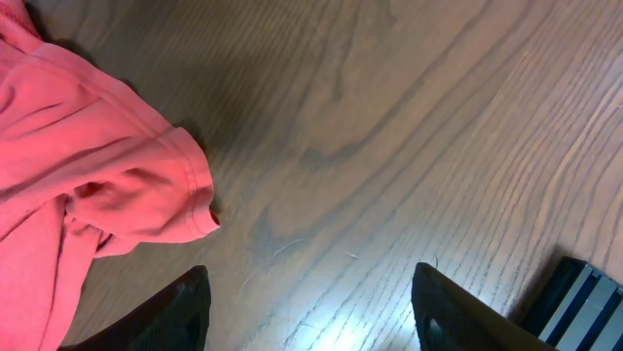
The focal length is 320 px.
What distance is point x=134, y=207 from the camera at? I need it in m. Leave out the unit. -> 0.222
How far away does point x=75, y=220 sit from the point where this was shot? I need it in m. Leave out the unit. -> 0.222
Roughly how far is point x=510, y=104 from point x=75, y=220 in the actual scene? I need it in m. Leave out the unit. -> 0.334
